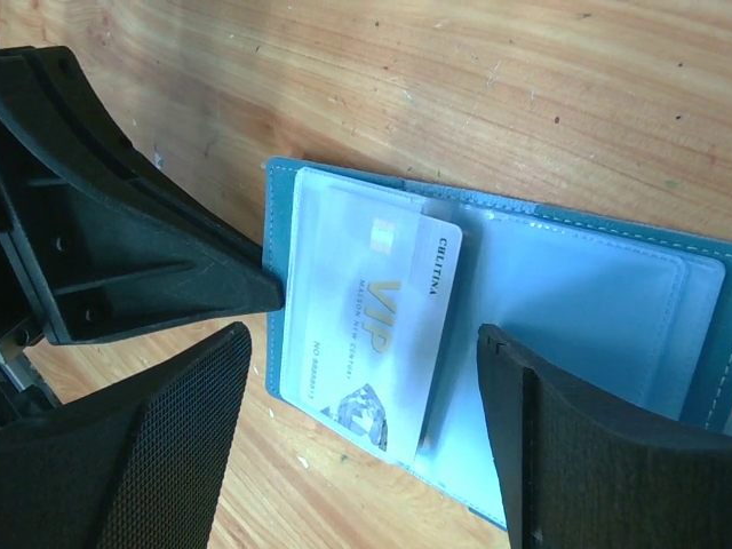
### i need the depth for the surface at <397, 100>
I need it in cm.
16.3

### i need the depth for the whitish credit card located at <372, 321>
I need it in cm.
16.6

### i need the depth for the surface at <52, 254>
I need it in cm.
17.7

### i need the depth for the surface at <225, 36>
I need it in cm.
21.1

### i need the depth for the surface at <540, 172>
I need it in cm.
13.8

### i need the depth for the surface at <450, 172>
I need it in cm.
15.5

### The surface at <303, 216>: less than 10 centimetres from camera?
no

